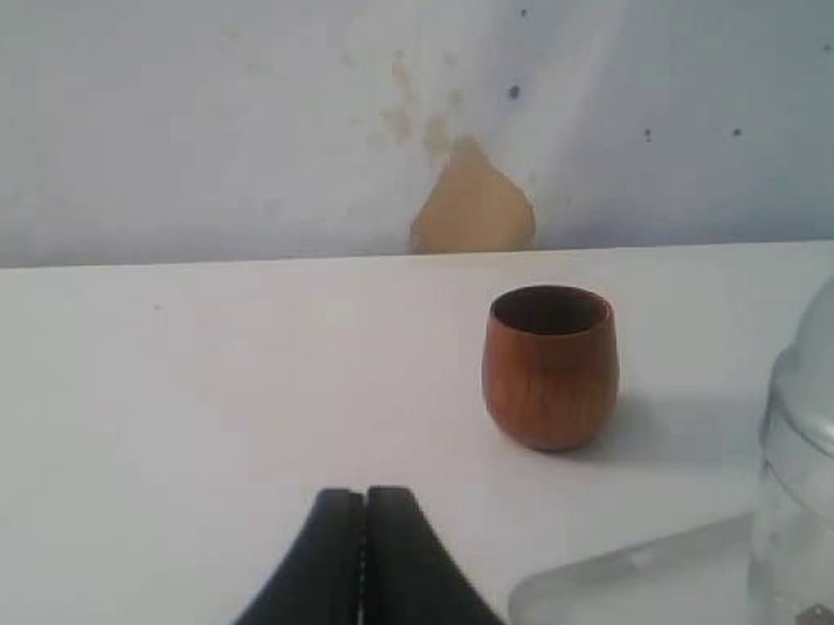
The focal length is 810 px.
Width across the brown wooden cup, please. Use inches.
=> Probably around 3 in.
